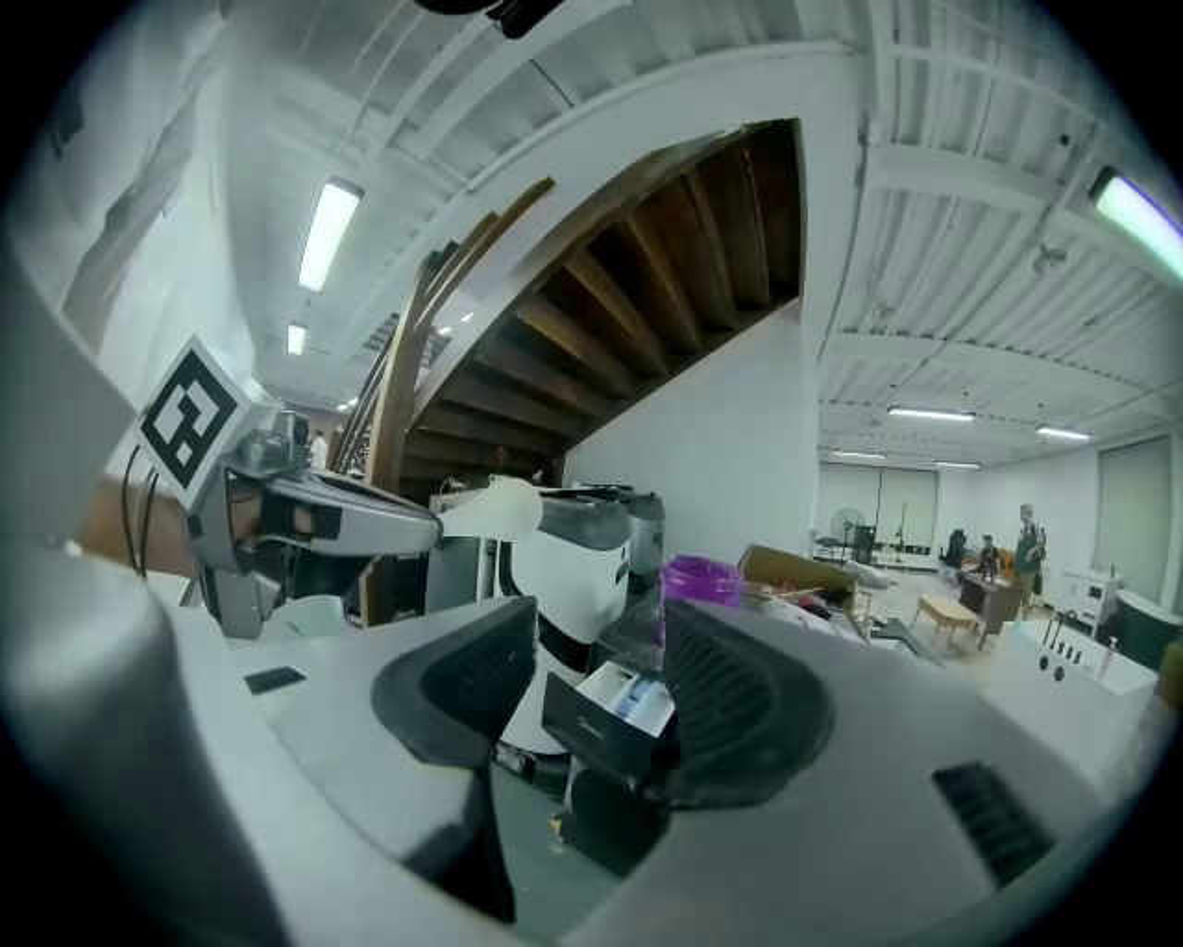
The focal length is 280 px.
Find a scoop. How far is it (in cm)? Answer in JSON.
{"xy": [490, 504], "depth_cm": 19.5}
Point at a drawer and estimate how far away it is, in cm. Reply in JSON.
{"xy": [621, 707], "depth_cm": 39.3}
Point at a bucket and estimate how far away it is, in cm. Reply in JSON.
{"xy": [699, 581], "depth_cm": 46.1}
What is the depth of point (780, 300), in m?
1.502
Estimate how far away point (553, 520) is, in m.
0.790
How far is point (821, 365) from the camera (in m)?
2.172
